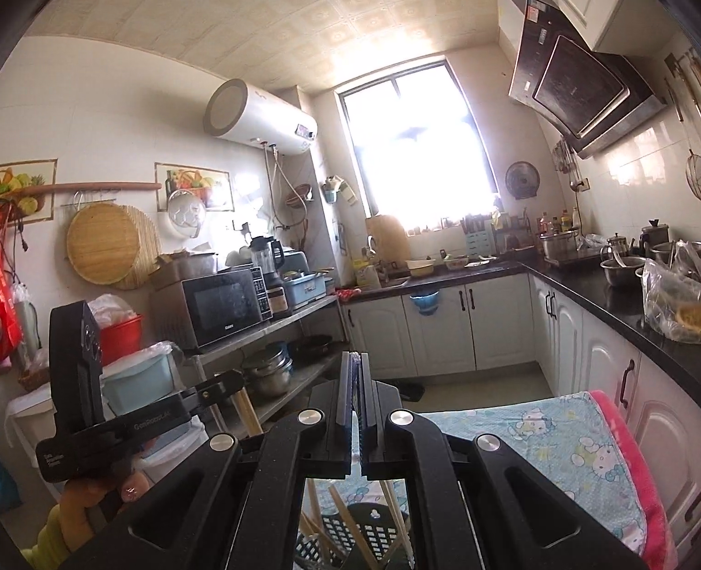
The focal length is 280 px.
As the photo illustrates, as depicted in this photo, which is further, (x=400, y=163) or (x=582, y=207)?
(x=400, y=163)

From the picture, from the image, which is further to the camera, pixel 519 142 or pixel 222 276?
pixel 519 142

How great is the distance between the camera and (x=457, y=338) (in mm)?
1667

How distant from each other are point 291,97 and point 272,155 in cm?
80.7

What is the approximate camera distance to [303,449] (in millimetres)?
67

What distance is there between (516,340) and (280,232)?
1833 mm

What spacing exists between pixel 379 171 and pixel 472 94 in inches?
44.43

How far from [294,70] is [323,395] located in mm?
2636

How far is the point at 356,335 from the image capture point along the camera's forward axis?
1.941 metres

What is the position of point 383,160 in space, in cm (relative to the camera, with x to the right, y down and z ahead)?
(29.5, -111.4, 232.7)

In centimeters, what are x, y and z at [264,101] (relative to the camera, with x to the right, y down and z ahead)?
(-54.4, -116.8, 144.7)

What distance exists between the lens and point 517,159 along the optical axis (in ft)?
5.771

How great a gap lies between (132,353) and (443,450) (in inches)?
40.26

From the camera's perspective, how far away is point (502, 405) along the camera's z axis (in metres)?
1.302

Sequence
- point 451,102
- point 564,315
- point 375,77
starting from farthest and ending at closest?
point 375,77 → point 451,102 → point 564,315

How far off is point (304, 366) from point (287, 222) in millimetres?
1132

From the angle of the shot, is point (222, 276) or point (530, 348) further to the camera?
point (530, 348)

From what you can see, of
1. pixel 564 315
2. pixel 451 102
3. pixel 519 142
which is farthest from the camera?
pixel 451 102

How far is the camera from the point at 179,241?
1.265 m

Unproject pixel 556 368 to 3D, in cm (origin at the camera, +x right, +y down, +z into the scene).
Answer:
(98.7, 39.0, 103.5)

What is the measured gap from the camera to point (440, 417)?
599 mm

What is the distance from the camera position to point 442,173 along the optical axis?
2.132 m

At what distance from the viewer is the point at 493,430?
48.5 cm
